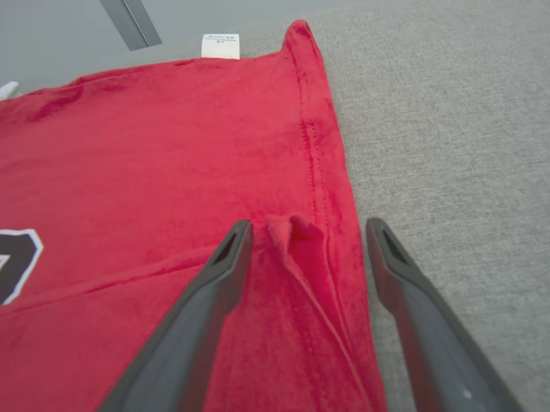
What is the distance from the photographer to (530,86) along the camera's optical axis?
0.14 meters

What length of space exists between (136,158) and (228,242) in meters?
0.10

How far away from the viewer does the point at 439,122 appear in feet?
0.45

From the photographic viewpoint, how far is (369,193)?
0.393 ft

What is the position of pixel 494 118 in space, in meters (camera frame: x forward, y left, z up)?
(0.130, -0.110, 0.044)

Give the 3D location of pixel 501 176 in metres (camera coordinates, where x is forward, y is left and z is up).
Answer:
(0.111, -0.096, 0.012)

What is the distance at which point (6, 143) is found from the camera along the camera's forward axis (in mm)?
200

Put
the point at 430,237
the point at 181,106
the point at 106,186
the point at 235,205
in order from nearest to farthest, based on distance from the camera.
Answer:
the point at 430,237 < the point at 235,205 < the point at 106,186 < the point at 181,106

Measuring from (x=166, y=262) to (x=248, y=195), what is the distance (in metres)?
0.04

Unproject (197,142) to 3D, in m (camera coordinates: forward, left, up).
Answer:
(0.163, 0.043, 0.036)

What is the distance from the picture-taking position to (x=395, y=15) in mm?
226

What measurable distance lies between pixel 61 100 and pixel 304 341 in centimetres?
23.8

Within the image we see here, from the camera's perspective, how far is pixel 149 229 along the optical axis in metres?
0.13

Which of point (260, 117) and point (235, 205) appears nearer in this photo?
point (235, 205)

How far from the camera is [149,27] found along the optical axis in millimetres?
586

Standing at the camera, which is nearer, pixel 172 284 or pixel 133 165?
pixel 172 284

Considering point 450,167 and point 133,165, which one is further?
point 133,165

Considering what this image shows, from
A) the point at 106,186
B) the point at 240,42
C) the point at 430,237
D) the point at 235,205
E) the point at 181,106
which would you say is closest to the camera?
the point at 430,237

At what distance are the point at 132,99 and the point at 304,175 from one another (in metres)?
0.14

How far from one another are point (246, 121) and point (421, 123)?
96mm

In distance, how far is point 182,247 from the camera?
12.4 centimetres

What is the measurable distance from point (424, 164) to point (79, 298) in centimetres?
15.6

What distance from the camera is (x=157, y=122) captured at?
180 millimetres
